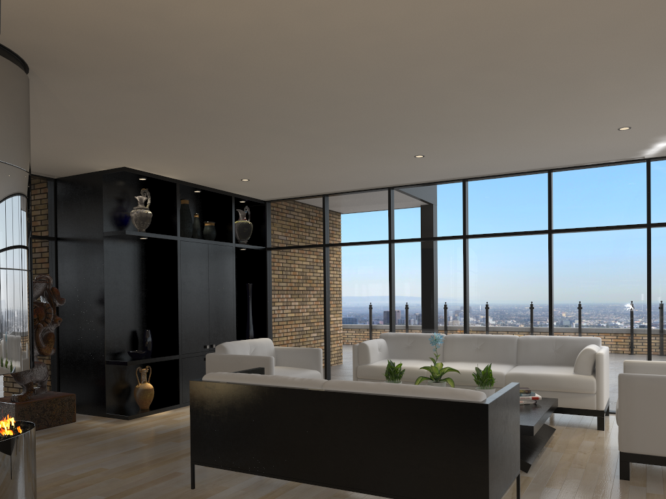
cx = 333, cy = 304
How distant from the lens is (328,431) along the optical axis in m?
3.40

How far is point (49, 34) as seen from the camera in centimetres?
309

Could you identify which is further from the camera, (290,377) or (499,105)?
(499,105)

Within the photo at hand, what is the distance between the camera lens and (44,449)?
5.03 metres

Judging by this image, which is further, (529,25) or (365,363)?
(365,363)

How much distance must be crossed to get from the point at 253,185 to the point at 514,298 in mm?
3498

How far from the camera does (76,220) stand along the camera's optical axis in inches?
258

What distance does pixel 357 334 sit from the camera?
779 centimetres

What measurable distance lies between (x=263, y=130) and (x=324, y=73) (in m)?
1.35

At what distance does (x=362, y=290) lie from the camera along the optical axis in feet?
25.4

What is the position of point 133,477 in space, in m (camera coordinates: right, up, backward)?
(-1.46, -1.27, -4.21)

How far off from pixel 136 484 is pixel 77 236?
3.58m

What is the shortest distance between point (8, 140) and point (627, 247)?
5.83 m

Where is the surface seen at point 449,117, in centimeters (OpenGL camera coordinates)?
(93, 150, -459)

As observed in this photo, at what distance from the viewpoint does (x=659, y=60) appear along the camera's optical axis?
11.5 ft

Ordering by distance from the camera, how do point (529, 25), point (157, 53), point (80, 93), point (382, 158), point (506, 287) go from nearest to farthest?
point (529, 25) < point (157, 53) < point (80, 93) < point (382, 158) < point (506, 287)

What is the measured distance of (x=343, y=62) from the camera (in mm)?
3502

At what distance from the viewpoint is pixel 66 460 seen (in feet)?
15.3

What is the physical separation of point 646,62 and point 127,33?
10.1 feet

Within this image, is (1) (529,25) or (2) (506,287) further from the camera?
(2) (506,287)

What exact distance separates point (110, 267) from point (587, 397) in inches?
204

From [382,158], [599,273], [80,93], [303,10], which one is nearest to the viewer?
[303,10]

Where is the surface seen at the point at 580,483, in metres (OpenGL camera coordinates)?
(1.70, -1.24, -3.95)
